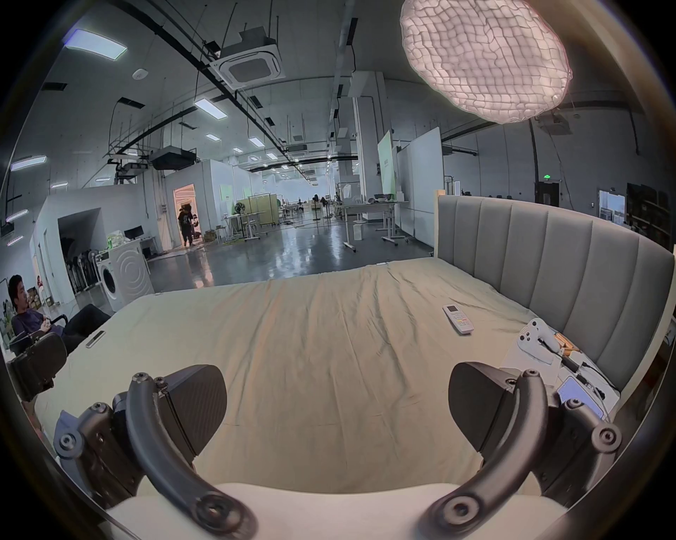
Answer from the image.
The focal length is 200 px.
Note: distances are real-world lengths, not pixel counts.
Input: The spot at pixel <412, 300> from the spot at pixel <363, 364>, distance? Use a full sentence.
Output: A straight line from the spot at pixel <412, 300> to the spot at pixel <363, 364> would be 0.34 m long.
Input: nearer the camera? the spot at pixel <407, 214> or the spot at pixel <412, 300>
Use a full sentence.
Output: Of the spot at pixel <407, 214> and the spot at pixel <412, 300>, the lower depth value goes to the spot at pixel <412, 300>.
Input: depth from camera for the spot at pixel <420, 184>
Use a full sentence.
Output: The camera sees the spot at pixel <420, 184> at a depth of 2.87 m.
Input: If you stretched a string from the spot at pixel <420, 184> straight to the spot at pixel <181, 228>, how long would it be? Use a full sentence.
Output: Taking depth into account, the spot at pixel <420, 184> and the spot at pixel <181, 228> are 7.65 m apart.
Input: which one closer to camera, the spot at pixel <181, 228> or the spot at pixel <363, 364>? Use a full sentence.
Output: When the spot at pixel <181, 228> and the spot at pixel <363, 364> are compared by distance to the camera, the closer is the spot at pixel <363, 364>.
